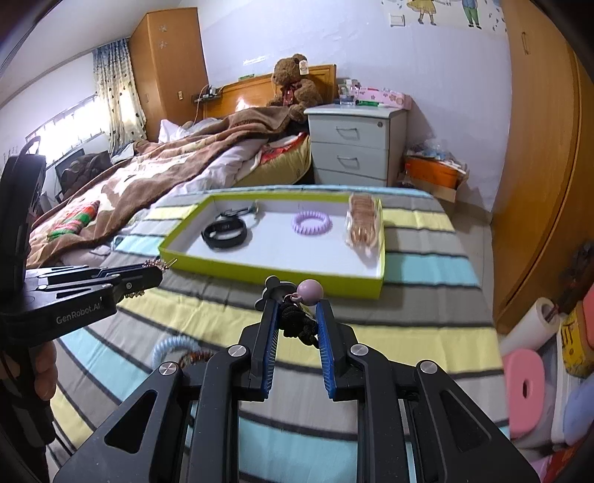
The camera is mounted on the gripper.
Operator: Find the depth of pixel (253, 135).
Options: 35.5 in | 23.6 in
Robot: 35.5 in
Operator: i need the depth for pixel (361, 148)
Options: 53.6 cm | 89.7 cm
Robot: 89.7 cm
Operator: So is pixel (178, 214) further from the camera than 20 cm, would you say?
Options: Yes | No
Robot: Yes
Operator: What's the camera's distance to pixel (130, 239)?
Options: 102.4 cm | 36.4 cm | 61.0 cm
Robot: 36.4 cm
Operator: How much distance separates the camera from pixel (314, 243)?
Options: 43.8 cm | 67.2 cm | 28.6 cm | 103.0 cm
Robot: 28.6 cm
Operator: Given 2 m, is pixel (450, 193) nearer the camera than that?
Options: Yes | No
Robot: Yes
